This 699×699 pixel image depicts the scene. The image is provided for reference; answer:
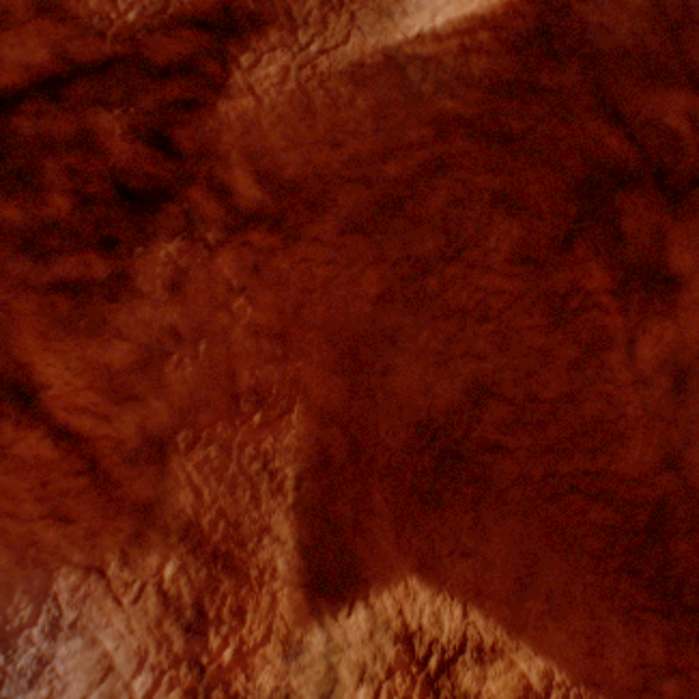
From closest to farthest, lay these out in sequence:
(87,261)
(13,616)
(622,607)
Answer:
(13,616)
(87,261)
(622,607)

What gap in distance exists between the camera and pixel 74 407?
3.21 metres

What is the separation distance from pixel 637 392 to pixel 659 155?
1.27m

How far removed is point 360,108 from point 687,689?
126 inches

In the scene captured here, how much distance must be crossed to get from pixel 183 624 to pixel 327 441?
0.90 metres

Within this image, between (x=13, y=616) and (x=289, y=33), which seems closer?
(x=13, y=616)

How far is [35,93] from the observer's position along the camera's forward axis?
3.29 metres

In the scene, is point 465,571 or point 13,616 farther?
point 465,571

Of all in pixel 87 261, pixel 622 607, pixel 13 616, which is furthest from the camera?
pixel 622 607

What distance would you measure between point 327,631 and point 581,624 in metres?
1.20

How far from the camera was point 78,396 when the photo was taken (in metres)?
3.21

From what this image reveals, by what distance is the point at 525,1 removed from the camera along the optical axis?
3355 millimetres

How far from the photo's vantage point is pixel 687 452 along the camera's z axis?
3591 mm

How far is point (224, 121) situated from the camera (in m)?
3.33

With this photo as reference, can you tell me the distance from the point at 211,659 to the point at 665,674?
2.08 metres

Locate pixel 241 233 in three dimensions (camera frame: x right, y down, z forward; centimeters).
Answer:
(-50, -58, 336)

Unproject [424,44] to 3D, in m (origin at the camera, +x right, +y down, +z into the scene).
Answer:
(0.39, -1.58, 3.31)

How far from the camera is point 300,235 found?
11.0 ft

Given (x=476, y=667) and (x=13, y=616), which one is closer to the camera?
(x=13, y=616)

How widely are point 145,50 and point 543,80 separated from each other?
2.03 meters

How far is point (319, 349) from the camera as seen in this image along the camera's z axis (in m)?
3.38

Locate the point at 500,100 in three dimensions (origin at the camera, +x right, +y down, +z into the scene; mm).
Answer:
(784, -1297, 3338)

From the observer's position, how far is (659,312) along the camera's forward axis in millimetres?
3503
